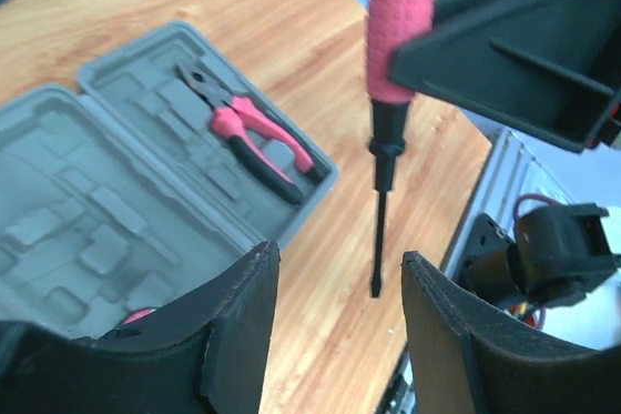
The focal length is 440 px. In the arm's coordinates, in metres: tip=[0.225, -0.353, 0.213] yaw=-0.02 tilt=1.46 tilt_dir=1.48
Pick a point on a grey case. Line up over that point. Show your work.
Grey case: pixel (115, 204)
Where the gripper would land: (187, 360)
Error right in the image ≈ -0.074 m
Error up in the image ≈ 0.090 m
Image right, in the arm's axes = (cos(yaw), sin(yaw)) = (cos(-0.02), sin(-0.02)) = (1.000, -0.020)
Image up, in the arm's axes = (-sin(yaw), cos(yaw)) = (0.020, 1.000)
Move = error right × image right + error up × image up = -0.074 × (1.000, -0.020) + 0.090 × (0.020, 1.000) = (-0.072, 0.091) m
New position = tip + move = (0.225, -0.353) + (-0.072, 0.091) = (0.153, -0.262) m
Distance to move = √((-0.072)² + 0.091²) = 0.116 m
Lined up to begin with (within 0.02 m)? 0.116 ≥ 0.02, so no
